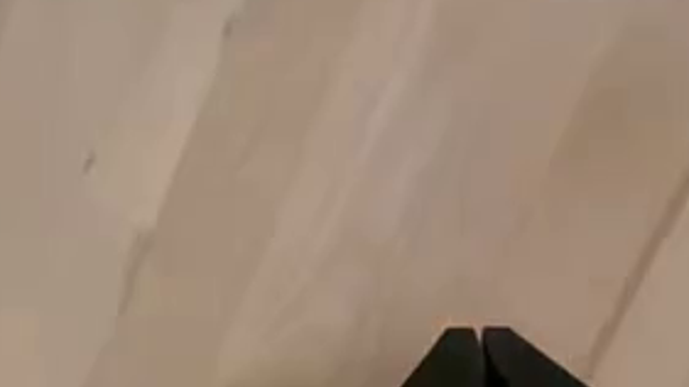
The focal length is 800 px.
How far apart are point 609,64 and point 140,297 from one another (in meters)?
0.219

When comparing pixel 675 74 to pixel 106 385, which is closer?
pixel 675 74

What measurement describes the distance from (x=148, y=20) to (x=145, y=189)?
0.233 ft

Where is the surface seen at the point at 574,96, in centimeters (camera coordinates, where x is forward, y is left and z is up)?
(30.5, -9.0, 3.8)

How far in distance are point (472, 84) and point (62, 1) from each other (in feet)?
0.578

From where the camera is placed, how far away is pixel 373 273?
330mm

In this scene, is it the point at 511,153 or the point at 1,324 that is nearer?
the point at 511,153

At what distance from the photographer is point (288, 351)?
342 millimetres

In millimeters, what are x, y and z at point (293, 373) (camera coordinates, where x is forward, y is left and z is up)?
(343, 22, -78)

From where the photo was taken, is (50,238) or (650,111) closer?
(650,111)

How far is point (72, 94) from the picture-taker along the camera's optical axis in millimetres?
348

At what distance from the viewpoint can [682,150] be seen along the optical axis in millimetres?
299

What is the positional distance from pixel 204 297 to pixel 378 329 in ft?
0.252

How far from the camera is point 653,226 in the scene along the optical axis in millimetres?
304

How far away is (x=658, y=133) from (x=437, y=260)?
0.100 metres

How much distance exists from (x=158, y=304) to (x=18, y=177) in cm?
8.3

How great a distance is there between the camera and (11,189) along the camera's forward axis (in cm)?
36.0

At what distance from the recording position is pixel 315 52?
0.325 m

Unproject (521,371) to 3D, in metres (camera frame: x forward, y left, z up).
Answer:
(0.089, -0.020, -0.020)

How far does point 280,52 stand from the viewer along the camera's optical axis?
0.328 meters

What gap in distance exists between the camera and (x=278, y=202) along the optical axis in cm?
33.5
